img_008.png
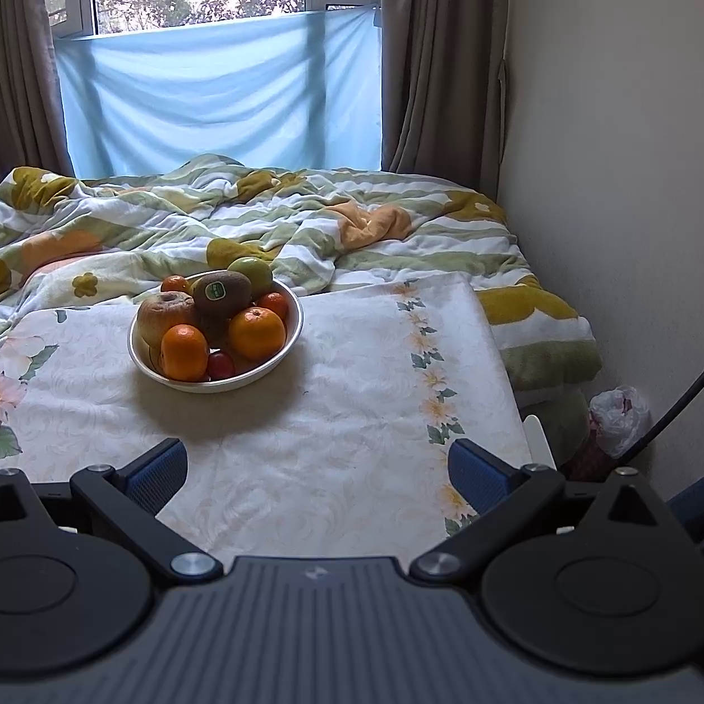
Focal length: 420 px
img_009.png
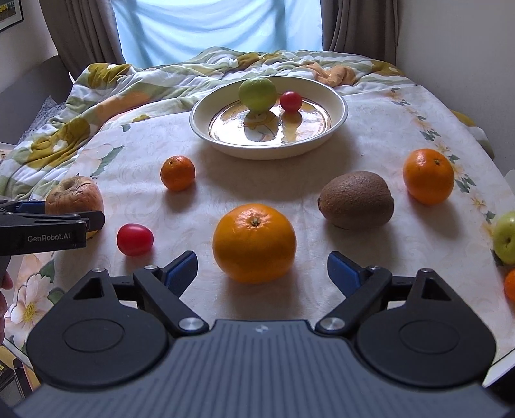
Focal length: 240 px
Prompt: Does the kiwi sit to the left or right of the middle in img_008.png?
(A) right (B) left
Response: (B) left

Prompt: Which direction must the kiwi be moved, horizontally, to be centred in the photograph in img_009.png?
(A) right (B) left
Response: (B) left

